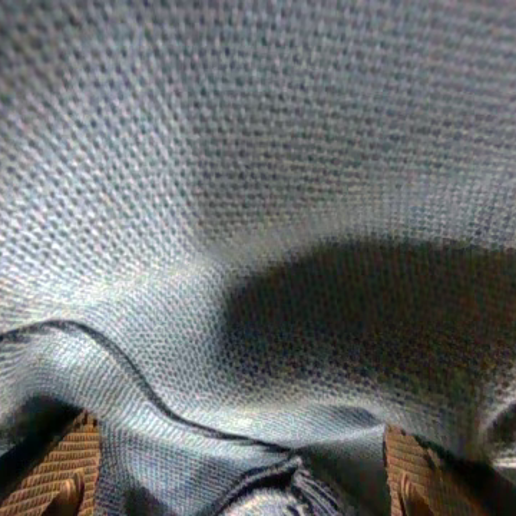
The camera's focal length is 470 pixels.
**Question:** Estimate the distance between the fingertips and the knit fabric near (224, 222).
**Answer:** About 4.8 centimeters straight-line.

